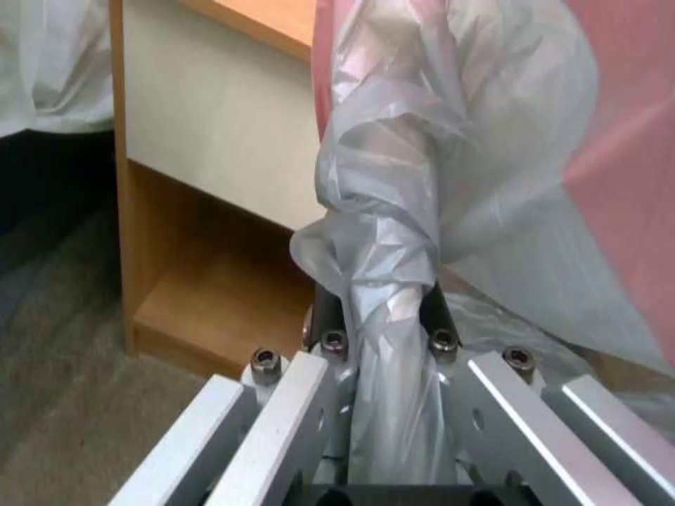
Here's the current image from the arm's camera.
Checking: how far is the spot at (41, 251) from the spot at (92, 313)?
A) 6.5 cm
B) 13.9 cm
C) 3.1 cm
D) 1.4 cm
B) 13.9 cm

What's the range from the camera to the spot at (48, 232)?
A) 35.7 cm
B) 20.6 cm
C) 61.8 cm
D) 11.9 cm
C) 61.8 cm

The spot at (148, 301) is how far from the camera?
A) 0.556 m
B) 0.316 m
A) 0.556 m

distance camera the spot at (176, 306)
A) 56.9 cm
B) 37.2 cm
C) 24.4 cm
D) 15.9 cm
A) 56.9 cm

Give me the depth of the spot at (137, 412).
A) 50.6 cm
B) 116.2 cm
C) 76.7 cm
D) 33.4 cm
A) 50.6 cm

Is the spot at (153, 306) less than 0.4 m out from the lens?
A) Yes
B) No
B) No

